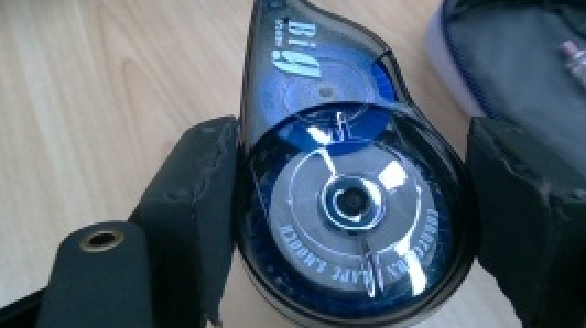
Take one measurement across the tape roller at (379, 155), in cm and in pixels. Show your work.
True span ~ 4.3 cm
Endpoints: (241, 145), (458, 161)
Span in pixels = sqrt((458 - 241)**2 + (161 - 145)**2) = 218 px
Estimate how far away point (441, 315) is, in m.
0.165
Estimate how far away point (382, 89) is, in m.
0.098
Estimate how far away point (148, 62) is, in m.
0.237
